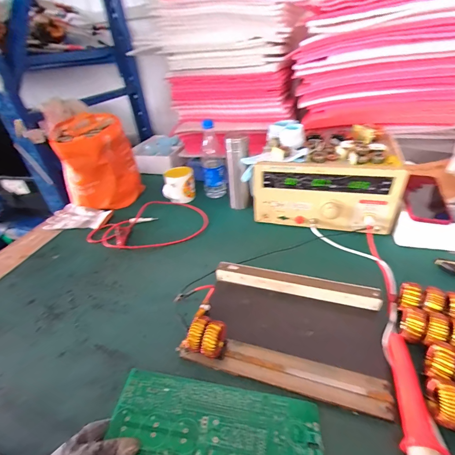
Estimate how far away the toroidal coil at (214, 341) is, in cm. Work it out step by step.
Opposite edges: (219, 320), (209, 358)
True size ≈ 5.9 cm
Size in pixels = √((219 - 209)² + (358 - 320)²) = 39 px
Focal length ≈ 270 px
Distance = focal length · true size / size in pixels = 270 · 5.9 / 39 = 40.8 cm
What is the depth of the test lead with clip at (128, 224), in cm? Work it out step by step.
Opposite edges: (88, 234), (209, 223)
True size ≈ 33.3 cm
Size in pixels = √((209 - 88)² + (234 - 223)²) = 121 px
Distance = focal length · true size / size in pixels = 270 · 33.3 / 121 = 74.3 cm
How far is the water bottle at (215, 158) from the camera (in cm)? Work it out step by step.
Opposite edges: (207, 119), (217, 198)
True size ≈ 24.7 cm
Size in pixels = √((217 - 207)² + (198 - 119)²) = 80 px
Distance = focal length · true size / size in pixels = 270 · 24.7 / 80 = 83.4 cm
